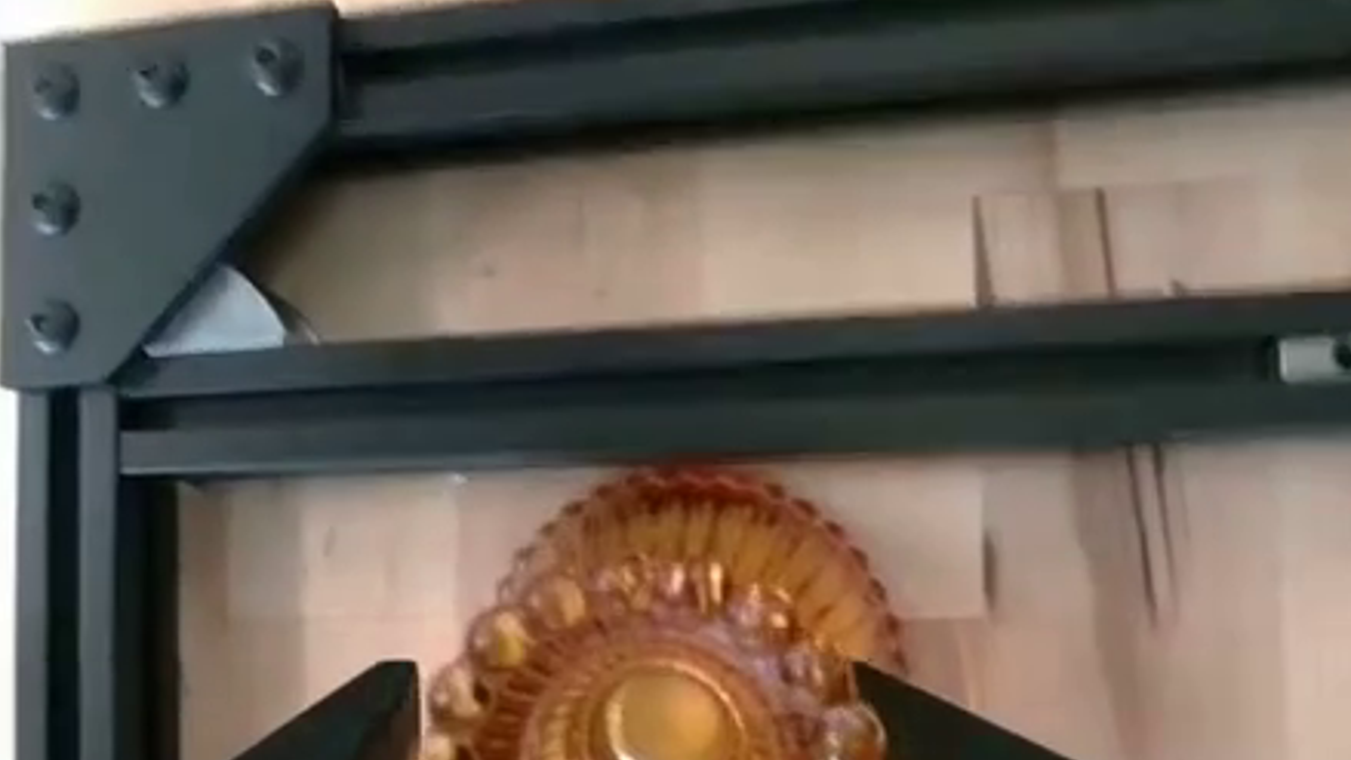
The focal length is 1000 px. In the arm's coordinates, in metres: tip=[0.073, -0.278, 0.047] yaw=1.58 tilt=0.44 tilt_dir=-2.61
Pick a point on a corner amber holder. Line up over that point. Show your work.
Corner amber holder: pixel (653, 740)
Where the gripper would land: (639, 696)
Error right in the picture ≈ 0.003 m
Error up in the picture ≈ -0.002 m
Picture right, in the arm's axes = (cos(yaw), sin(yaw)) = (cos(1.58), sin(1.58)) = (-0.009, 1.000)
Picture up, in the arm's axes = (-sin(yaw), cos(yaw)) = (-1.000, -0.009)
Move = error right · picture right + error up · picture up = 0.003 · (-0.009, 1.000) + (-0.002) · (-1.000, -0.009) = (0.002, 0.003) m
Target = tip + move = (0.073, -0.278) + (0.002, 0.003) = (0.075, -0.275) m
Length of the move = √(0.002² + 0.003²) = 0.004 m
Lined up before the move (within 0.02 m)? 0.004 < 0.02, so yes
